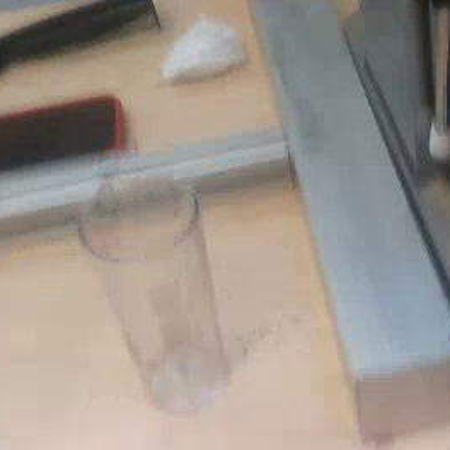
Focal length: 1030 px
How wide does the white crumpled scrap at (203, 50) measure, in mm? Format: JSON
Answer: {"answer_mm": 49}
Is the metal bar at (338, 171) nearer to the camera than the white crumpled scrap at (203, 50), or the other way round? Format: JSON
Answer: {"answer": "metal bar"}
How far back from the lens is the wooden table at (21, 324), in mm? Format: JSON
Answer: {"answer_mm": 556}
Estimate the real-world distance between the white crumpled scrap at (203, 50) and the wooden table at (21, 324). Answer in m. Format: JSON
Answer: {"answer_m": 0.240}
